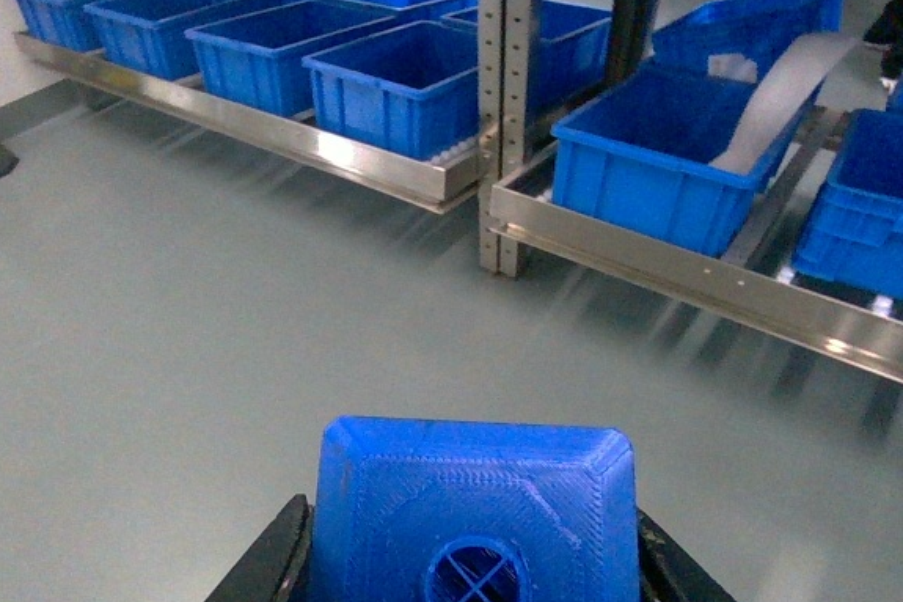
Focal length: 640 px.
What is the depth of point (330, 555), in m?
0.081
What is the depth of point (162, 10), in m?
2.117
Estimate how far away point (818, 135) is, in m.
1.536
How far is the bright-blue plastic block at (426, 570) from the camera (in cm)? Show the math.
Actual size ≈ 4.1 cm
Edges: (311, 570), (638, 570)
Size in the image = 638 - 311 = 327 px
Distance from the camera = focal length × actual size / size in the image = 640 × 4.1 / 327 = 8.0 cm
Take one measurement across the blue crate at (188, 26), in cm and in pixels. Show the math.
Actual size ≈ 53.9 cm
Edges: (106, 48), (273, 5)
Size in the image = √((273 - 106)² + (48 - 5)²) = 172 px
